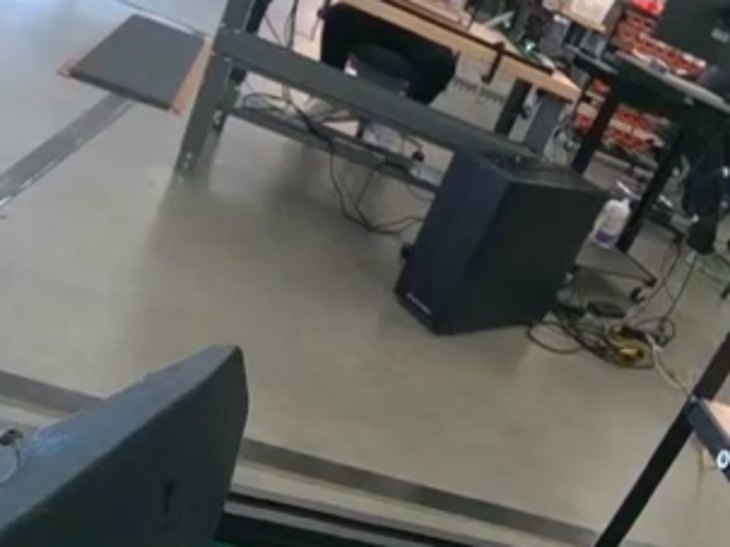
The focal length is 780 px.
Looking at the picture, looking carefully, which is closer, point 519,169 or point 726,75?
point 519,169

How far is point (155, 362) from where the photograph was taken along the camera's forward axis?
195.5 centimetres

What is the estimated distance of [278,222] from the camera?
2.908 metres

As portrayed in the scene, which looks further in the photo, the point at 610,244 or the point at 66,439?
the point at 610,244

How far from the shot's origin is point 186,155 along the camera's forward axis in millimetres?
2924

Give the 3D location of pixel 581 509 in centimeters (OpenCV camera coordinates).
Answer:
(57.0, 61.8, 200.7)

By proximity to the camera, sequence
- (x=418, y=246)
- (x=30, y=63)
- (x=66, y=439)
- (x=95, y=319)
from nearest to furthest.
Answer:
1. (x=66, y=439)
2. (x=95, y=319)
3. (x=418, y=246)
4. (x=30, y=63)

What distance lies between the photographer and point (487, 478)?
2.001 meters

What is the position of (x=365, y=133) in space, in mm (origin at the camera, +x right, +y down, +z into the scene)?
(9, -578, 3231)

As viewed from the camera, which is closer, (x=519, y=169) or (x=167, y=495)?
(x=167, y=495)

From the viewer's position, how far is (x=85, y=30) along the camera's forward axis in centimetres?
392.9

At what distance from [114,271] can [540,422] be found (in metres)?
1.305

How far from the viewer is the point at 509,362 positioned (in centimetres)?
258.5

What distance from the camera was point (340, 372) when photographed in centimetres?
220.2

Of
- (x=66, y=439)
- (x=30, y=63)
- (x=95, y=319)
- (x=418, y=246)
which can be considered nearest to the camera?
(x=66, y=439)

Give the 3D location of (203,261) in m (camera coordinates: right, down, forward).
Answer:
(-0.483, -0.039, 2.467)

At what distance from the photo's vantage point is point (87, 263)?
7.316 ft

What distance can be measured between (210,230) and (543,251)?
3.630 feet

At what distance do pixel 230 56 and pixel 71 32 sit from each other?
1736 mm

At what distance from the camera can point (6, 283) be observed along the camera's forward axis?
202.7cm

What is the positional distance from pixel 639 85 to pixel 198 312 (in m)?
1.990

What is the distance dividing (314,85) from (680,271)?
2067mm

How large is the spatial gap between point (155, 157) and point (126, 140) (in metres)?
0.135
